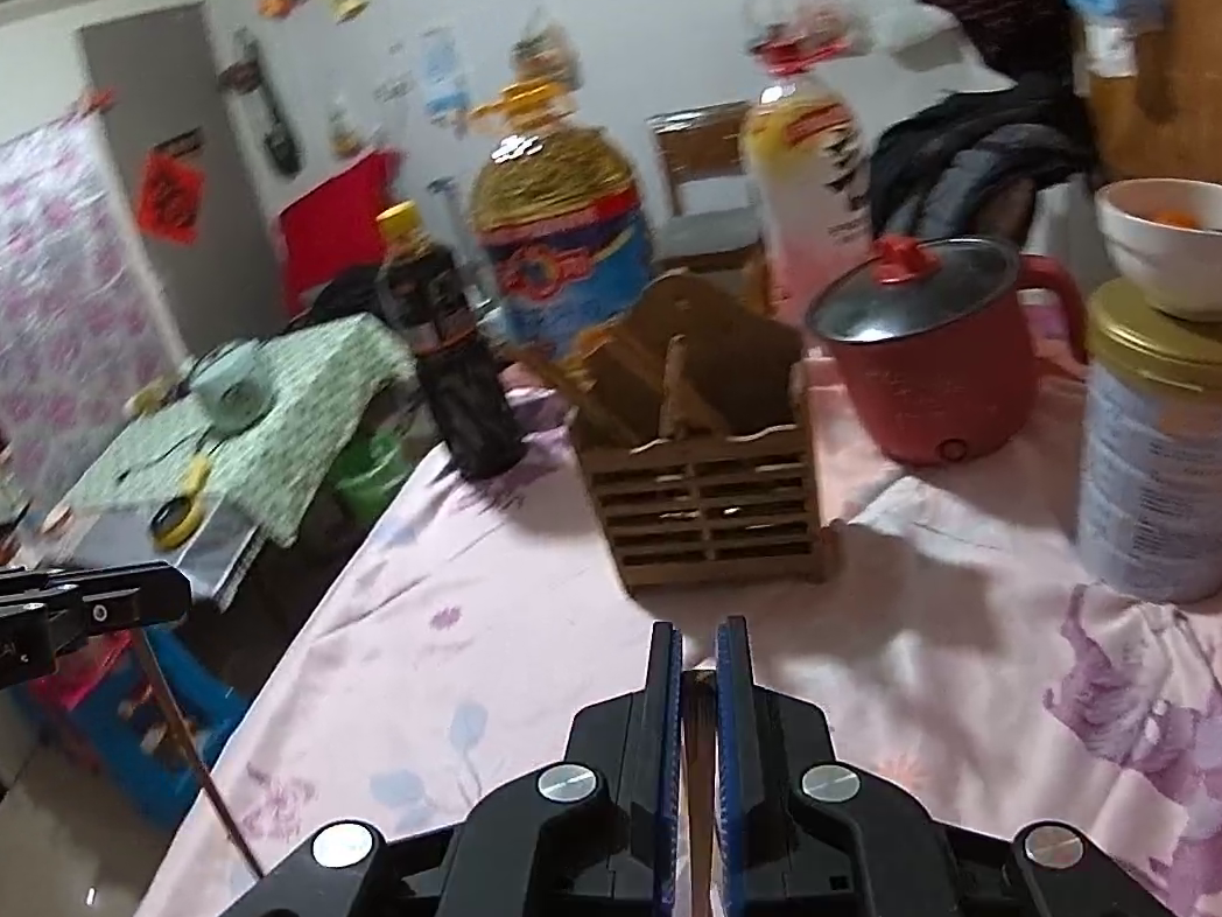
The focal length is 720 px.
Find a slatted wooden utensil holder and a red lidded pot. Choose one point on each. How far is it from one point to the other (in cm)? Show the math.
Slatted wooden utensil holder: at (716, 478), depth ≈ 43.6 cm
Red lidded pot: at (932, 362), depth ≈ 46.6 cm
Gap across the image ≈ 16.6 cm
Depth gap = 46.6 - 43.6 = 3.0 cm
Straight-line distance = sqrt(gap across the image^2 + depth gap^2) = sqrt(16.6^2 + 3.0^2) = 16.9 cm
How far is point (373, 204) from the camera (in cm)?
254.7
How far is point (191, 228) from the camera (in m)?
2.304
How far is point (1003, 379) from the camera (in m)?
0.483
